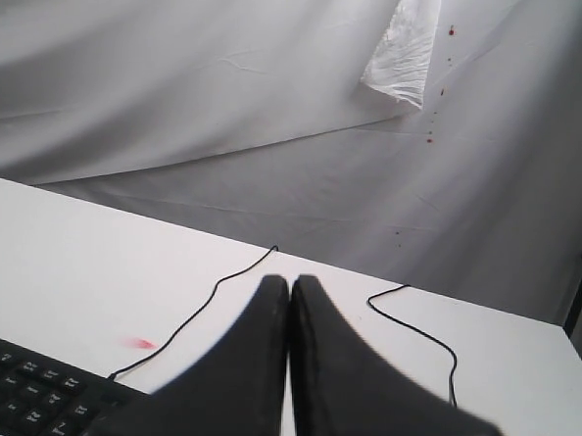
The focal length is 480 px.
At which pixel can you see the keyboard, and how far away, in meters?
(29, 395), 0.356 meters

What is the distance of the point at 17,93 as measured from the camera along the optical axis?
117.7 cm

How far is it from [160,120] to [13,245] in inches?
24.79

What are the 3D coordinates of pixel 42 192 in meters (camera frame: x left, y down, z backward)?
(0.396, -0.041, -0.769)

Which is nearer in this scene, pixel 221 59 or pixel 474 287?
pixel 221 59

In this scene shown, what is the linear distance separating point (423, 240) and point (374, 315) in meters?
0.62

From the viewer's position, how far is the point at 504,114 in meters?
1.07

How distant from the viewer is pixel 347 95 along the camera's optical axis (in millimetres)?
1097

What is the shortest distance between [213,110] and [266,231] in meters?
0.33

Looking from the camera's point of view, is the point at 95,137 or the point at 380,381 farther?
the point at 95,137

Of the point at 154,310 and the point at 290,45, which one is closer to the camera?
the point at 154,310

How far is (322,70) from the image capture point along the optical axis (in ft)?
3.56

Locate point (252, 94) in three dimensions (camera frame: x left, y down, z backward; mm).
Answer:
(91, -289, -1120)

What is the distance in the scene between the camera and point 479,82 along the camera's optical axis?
1059 mm

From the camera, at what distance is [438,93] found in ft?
3.53

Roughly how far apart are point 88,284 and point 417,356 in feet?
1.23

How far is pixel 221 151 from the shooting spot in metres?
1.18

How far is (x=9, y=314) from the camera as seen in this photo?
0.47 meters
